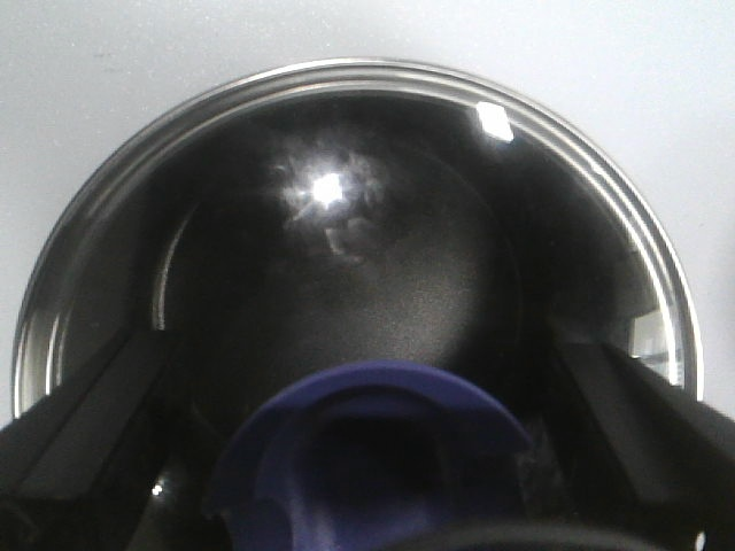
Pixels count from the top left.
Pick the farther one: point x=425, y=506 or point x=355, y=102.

point x=355, y=102

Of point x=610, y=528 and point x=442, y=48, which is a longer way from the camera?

point x=442, y=48

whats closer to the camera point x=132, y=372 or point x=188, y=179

point x=132, y=372

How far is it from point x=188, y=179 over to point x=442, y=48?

11 cm

